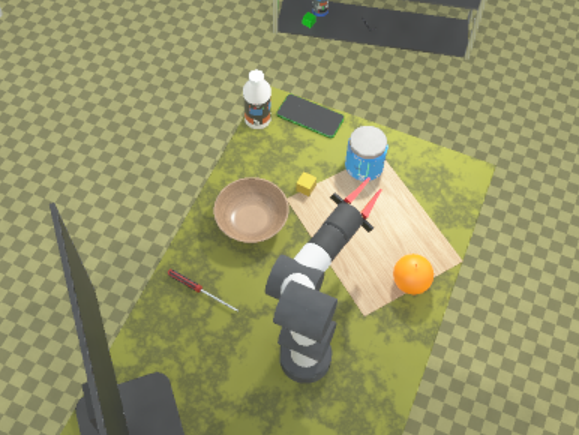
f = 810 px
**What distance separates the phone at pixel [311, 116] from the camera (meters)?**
Around 1.77 meters

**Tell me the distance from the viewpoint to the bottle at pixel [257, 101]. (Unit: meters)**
Around 1.67 meters

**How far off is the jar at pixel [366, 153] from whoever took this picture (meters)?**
Around 1.61 meters

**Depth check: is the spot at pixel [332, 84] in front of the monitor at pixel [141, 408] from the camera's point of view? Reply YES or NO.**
NO

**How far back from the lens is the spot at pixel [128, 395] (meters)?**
Around 1.46 meters

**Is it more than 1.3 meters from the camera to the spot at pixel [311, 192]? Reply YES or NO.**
YES

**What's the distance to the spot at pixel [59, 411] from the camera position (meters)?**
Around 2.32 meters

